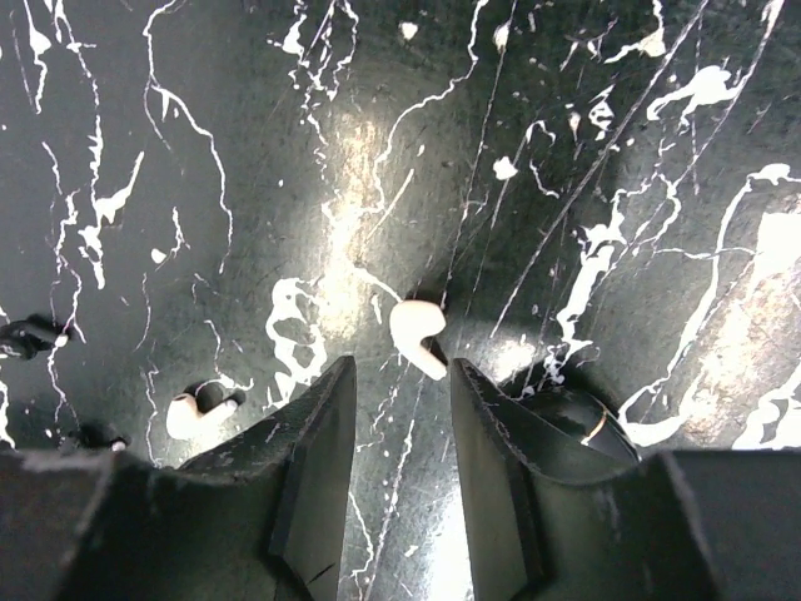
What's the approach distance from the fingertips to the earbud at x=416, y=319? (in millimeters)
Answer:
22
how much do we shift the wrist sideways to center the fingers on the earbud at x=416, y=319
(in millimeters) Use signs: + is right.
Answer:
5
